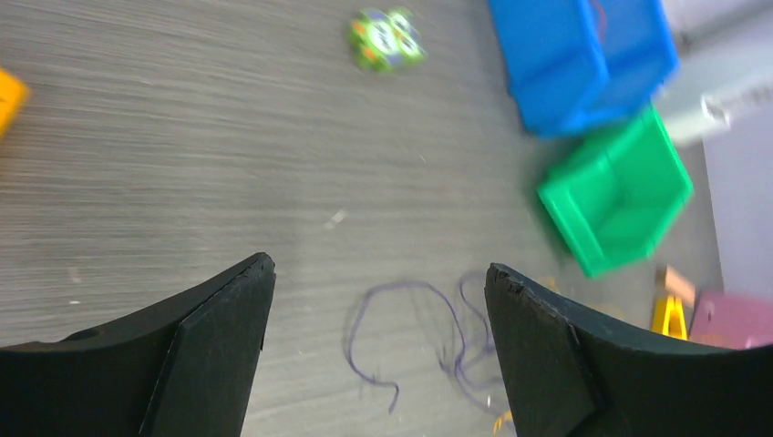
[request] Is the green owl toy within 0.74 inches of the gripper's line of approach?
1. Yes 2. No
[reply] 2
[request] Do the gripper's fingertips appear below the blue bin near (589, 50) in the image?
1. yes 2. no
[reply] 1
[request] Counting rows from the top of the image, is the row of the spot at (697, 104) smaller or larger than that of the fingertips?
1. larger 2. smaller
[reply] 2
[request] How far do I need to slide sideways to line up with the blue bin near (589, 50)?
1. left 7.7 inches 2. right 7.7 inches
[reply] 2
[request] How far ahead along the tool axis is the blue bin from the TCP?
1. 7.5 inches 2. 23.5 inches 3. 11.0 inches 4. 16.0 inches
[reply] 3
